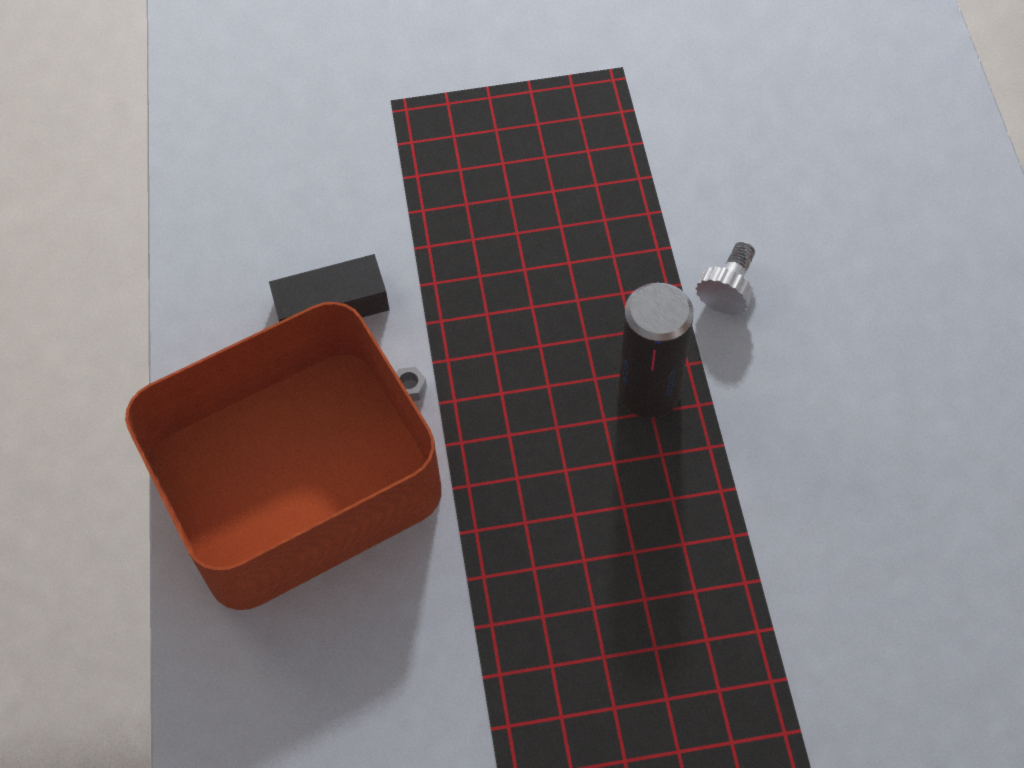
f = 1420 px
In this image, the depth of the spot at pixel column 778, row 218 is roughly 4.3 ft.
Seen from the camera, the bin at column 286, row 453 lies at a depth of 3.9 ft.
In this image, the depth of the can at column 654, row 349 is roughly 3.6 ft.
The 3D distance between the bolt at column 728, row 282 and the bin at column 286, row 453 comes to 1.3 ft.
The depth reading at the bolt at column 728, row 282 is 4.0 ft.
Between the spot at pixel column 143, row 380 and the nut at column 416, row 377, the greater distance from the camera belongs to the spot at pixel column 143, row 380.
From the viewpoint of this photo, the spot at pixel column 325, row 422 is 3.9 ft away.
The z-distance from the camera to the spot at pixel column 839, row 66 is 4.5 ft.
